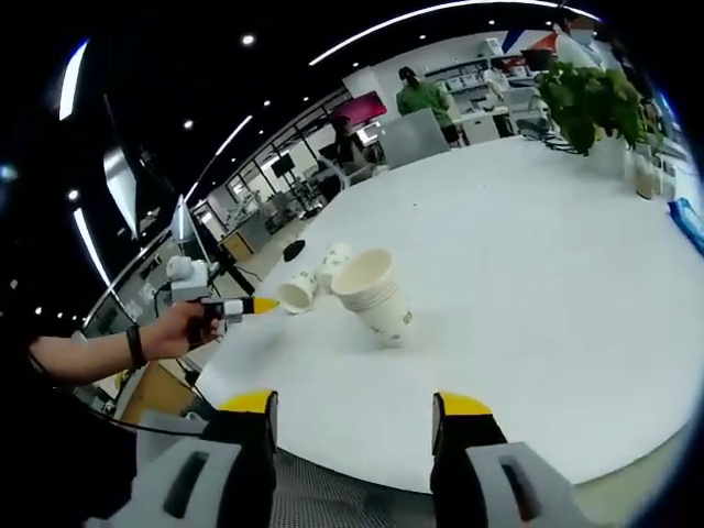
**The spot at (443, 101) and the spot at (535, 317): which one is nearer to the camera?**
the spot at (535, 317)

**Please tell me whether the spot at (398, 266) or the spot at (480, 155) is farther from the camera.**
the spot at (480, 155)

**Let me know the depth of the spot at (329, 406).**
25.7 centimeters

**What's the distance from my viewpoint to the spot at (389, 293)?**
23.1 centimeters

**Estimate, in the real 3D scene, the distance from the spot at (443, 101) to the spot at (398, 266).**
212.0 centimeters

